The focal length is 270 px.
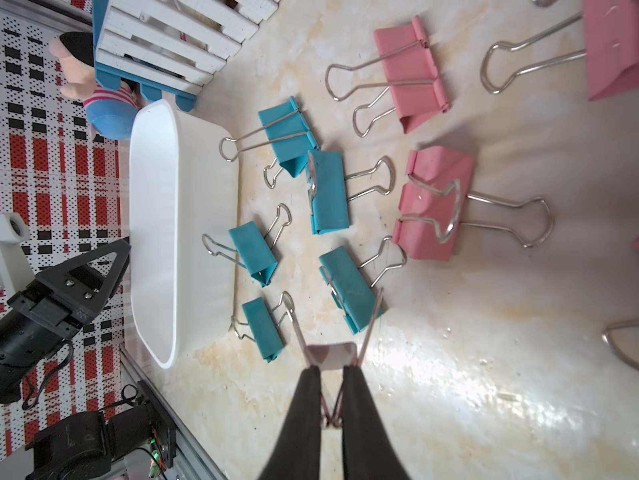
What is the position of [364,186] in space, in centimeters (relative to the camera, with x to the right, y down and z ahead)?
(3.0, -3.3, 17.8)

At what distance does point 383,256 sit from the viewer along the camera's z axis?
17.0 cm

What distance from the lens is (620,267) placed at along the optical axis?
0.322 feet

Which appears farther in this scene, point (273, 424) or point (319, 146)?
point (273, 424)

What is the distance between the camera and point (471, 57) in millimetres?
130

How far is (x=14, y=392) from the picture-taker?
0.32m

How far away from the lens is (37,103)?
63.4 centimetres

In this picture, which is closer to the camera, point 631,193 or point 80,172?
point 631,193

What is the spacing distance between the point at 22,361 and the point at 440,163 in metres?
0.45

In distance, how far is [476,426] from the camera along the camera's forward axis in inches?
5.35

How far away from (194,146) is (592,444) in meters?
0.30

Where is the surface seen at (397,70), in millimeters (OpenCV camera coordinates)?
(41, -83, 140)

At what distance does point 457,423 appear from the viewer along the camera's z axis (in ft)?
0.47

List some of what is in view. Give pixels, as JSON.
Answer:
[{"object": "pink clip", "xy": [331, 353]}]

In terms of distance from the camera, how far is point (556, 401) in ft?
0.37

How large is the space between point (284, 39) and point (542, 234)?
231 millimetres

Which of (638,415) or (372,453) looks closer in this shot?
(372,453)

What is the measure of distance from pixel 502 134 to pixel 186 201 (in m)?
0.23
